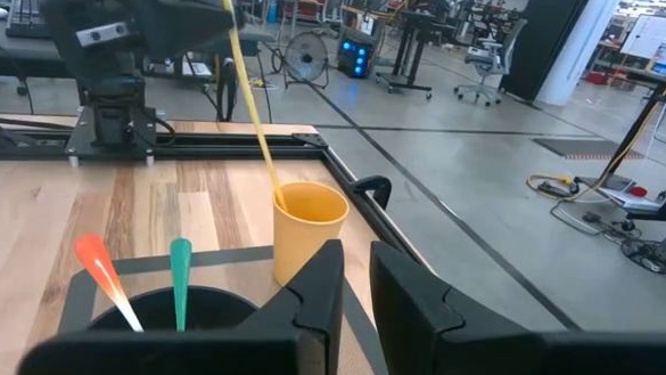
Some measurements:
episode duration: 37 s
If I'm looking through this camera, how far away is the point at column 586, row 103? Measure in centimeters. Just the number.
Answer:
597
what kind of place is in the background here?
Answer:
A robotics lab or workshop
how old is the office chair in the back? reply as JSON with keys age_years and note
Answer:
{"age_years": null, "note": "can't tell the chair's age from a photo"}
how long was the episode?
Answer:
37 s
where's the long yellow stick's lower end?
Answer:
It's in the yellow-orange cup on the table.
Range to the green-handled utensil located at column 180, row 265? Measure in centimeters. Just the number.
Answer:
29
